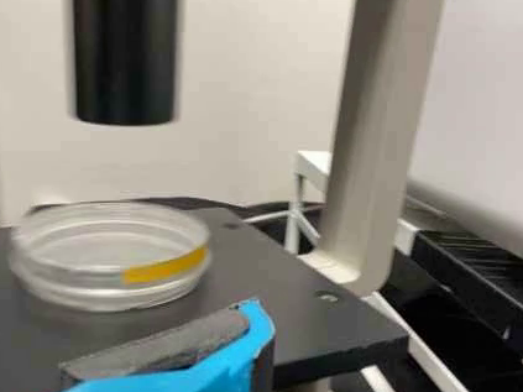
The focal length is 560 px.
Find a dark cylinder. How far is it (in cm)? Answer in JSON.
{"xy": [124, 40], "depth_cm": 21.3}
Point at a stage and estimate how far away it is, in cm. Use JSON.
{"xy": [313, 312], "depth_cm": 25.2}
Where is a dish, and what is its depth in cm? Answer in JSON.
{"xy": [111, 257], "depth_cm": 24.7}
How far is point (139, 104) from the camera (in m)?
0.227
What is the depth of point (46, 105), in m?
0.936
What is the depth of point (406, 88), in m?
0.276
